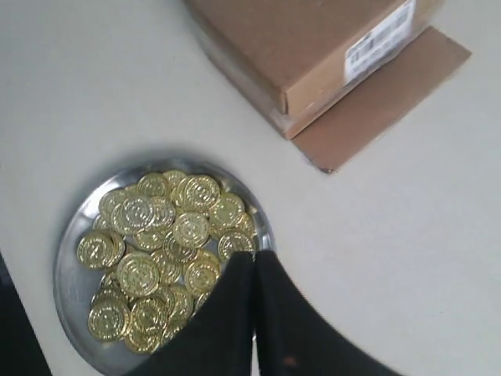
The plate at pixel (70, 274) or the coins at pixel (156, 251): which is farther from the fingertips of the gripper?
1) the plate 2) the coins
1
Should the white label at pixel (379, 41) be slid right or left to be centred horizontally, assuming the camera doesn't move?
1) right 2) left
2
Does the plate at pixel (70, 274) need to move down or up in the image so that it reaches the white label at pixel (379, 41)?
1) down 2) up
2
